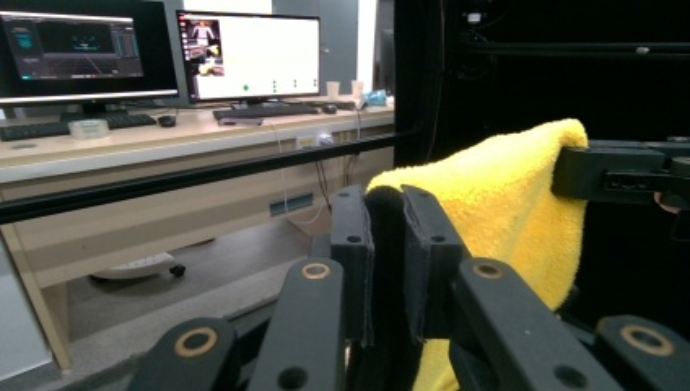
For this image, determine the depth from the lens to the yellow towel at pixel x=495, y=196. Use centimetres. Around 12.6 cm.
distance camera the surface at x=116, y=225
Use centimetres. Around 115.9 cm.
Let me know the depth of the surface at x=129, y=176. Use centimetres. Around 109.9 cm.
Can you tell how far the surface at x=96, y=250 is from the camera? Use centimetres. Around 114.7 cm.
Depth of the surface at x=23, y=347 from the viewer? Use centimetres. Around 107.1 cm.
